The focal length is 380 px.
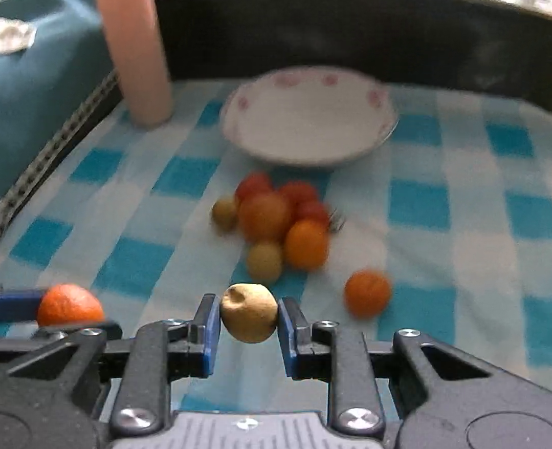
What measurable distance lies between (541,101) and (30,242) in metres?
0.603

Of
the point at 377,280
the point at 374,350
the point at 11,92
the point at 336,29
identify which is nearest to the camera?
the point at 374,350

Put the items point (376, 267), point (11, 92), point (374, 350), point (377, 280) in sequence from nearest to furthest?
point (374, 350) → point (377, 280) → point (376, 267) → point (11, 92)

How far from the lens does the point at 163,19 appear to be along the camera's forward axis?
434 mm

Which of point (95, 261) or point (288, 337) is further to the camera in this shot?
point (95, 261)

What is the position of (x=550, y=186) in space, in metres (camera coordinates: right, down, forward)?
(0.273, -0.036, 0.305)

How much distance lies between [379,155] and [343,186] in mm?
59

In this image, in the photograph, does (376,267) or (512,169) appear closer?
(376,267)

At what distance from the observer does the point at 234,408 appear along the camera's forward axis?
21.3 centimetres

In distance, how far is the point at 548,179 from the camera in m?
0.311

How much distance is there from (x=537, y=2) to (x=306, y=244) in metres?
0.410

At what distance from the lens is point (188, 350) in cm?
9.4

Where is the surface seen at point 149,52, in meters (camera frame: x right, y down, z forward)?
(-0.134, -0.186, 0.367)

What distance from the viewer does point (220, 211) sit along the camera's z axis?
0.994 ft

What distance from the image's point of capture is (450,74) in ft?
1.303

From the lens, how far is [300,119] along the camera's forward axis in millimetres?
401

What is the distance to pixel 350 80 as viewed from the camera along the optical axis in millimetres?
413

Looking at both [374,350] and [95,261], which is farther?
[95,261]

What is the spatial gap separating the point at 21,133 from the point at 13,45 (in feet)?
0.353

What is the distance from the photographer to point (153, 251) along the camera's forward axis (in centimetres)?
30.3

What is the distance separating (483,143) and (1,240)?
0.514m

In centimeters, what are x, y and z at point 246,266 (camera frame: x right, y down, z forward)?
(-2.1, 3.1, 27.3)

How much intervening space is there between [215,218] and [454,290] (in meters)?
0.193
